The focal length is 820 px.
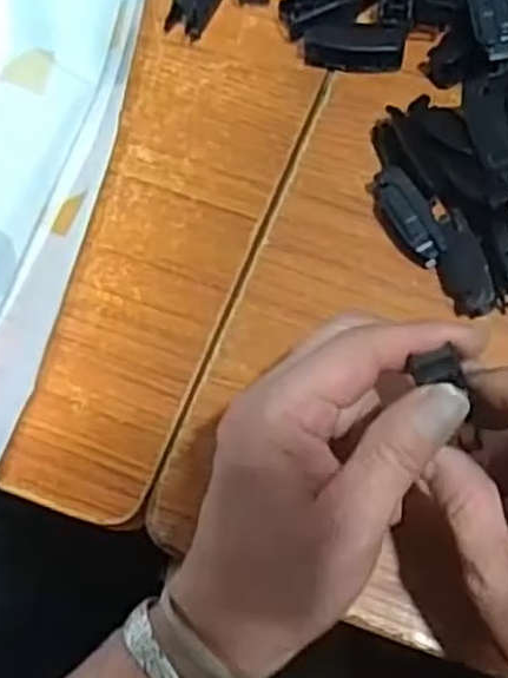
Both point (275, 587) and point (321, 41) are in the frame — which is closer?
point (275, 587)

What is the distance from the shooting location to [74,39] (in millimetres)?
427

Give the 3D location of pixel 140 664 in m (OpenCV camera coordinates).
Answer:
(-0.037, 0.106, 0.268)

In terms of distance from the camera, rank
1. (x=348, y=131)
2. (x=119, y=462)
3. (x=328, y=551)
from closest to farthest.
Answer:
(x=328, y=551), (x=119, y=462), (x=348, y=131)

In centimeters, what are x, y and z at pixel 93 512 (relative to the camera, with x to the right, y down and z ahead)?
(-7.0, 7.7, 37.1)

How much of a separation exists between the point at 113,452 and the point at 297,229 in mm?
136

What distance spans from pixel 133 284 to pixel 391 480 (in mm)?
185

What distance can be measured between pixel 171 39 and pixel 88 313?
0.149 metres

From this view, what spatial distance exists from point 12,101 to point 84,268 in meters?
0.079

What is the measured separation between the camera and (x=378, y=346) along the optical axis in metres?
0.277

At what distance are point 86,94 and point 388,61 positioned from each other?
0.149 m

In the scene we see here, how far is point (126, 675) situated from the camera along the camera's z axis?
0.881ft

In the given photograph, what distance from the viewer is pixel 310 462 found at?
264 mm

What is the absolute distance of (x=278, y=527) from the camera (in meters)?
0.259

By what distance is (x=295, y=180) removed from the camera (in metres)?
0.410

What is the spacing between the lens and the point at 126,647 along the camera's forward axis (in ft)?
0.901

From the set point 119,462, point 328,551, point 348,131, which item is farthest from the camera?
point 348,131

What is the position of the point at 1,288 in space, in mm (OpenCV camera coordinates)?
(-113, -22, 394)

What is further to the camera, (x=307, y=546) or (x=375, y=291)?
(x=375, y=291)

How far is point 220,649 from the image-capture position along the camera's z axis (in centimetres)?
26.0

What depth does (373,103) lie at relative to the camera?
418mm

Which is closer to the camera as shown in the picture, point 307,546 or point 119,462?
point 307,546

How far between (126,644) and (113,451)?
4.57 inches
